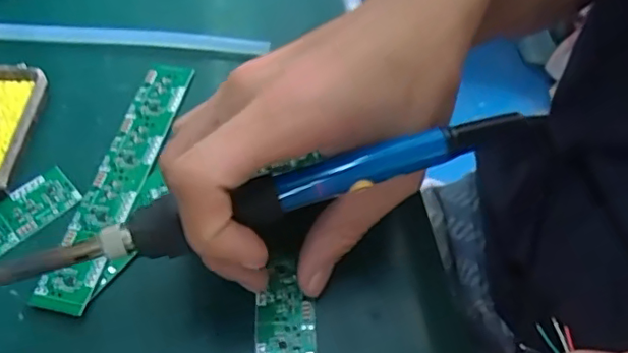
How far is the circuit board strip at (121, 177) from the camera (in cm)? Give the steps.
Endpoints: (190, 69), (61, 315)
Real span ≈ 13.4 cm
Apparent span = √((190 - 61)² + (315 - 69)²) = 278 px
Focal length ≈ 580 px
Depth = focal length · real span / apparent span = 580 · 13.4 / 278 = 28.0 cm
